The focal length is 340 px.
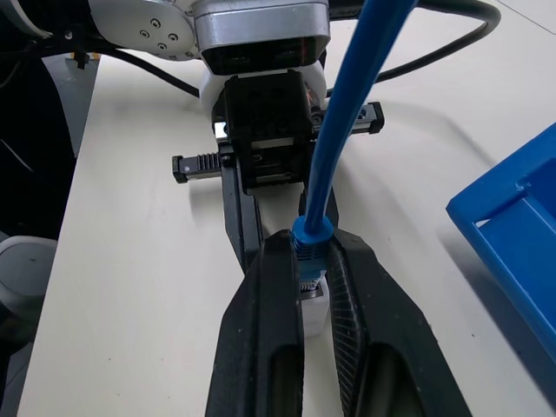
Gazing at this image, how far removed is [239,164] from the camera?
15.3 centimetres

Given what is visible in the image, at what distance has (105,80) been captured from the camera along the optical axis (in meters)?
0.270

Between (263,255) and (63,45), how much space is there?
235 mm

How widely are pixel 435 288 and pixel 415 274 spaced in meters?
0.010

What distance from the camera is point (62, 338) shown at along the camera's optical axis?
0.149 metres

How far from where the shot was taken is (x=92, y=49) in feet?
0.756

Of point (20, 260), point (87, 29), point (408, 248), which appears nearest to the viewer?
point (408, 248)

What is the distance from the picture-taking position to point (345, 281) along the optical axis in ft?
0.235

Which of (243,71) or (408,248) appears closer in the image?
(243,71)

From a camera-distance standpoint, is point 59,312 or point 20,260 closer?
point 59,312

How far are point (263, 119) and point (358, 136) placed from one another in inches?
3.97

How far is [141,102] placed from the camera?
25.0 cm

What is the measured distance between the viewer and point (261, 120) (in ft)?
0.453

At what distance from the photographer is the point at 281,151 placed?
0.151m

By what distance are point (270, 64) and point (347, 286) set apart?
3.45 inches

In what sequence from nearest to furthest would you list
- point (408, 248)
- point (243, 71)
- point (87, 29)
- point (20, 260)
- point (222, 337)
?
point (222, 337)
point (243, 71)
point (408, 248)
point (87, 29)
point (20, 260)

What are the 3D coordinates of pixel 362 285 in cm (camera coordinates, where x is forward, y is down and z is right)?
(6.9, 1.6, 1.8)

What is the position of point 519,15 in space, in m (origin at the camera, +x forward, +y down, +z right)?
(0.318, -0.180, 0.230)

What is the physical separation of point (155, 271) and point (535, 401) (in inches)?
6.49

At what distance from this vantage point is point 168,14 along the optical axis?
197 millimetres

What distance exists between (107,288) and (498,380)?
171 mm

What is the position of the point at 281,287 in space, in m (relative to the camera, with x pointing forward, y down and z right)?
(0.069, 0.016, 0.002)

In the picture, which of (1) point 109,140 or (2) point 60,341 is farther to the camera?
(1) point 109,140
